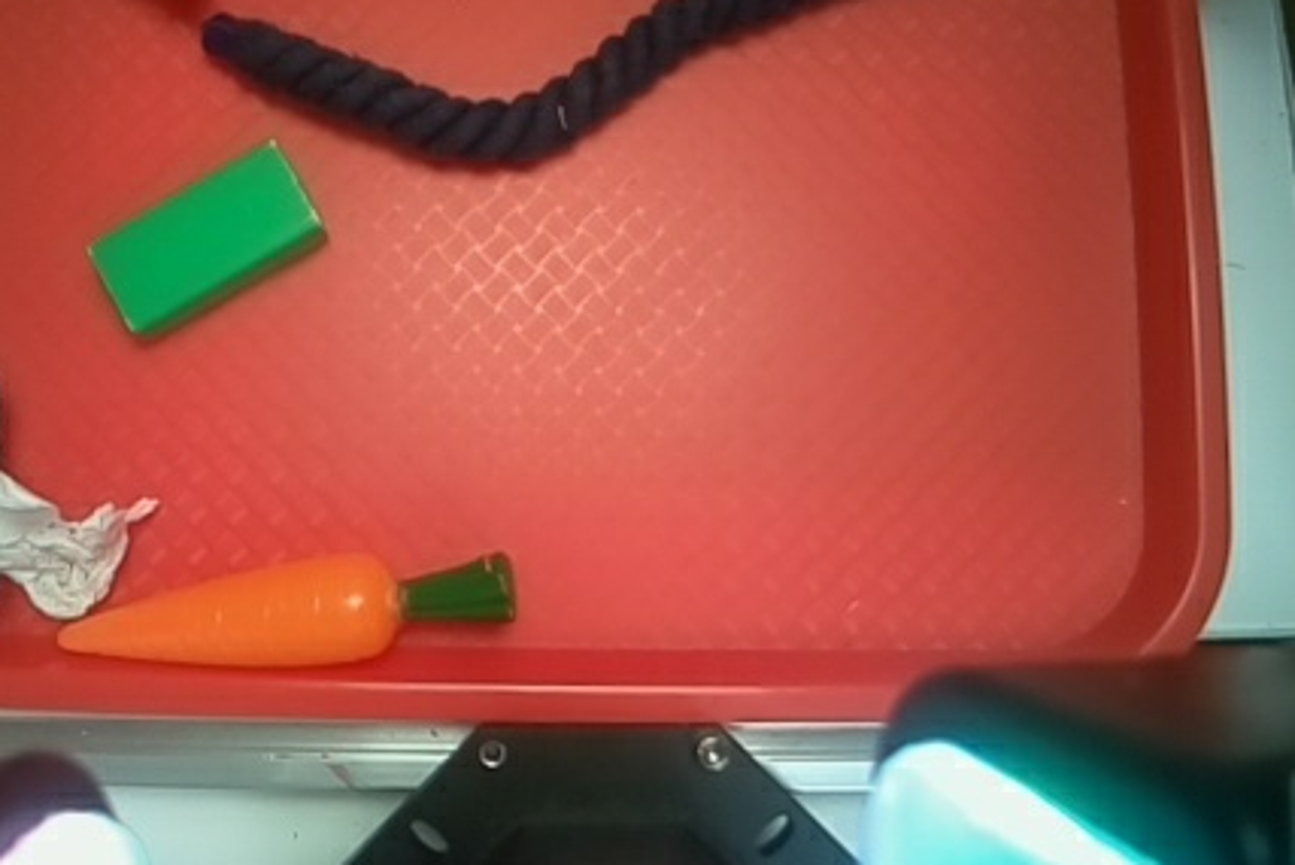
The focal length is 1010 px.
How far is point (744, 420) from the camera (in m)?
0.291
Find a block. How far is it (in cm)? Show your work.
Pixel: (207, 235)
Edges: (109, 298), (301, 187)
Span in pixels = sqrt((301 - 109)**2 + (298 - 187)**2) = 222 px
Physical span ~ 6.2 cm
Distance from the camera = focal length * physical span / span in pixels = 1010 * 6.2 / 222 = 28.2 cm
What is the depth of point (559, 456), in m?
0.289
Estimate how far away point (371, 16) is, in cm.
29.6
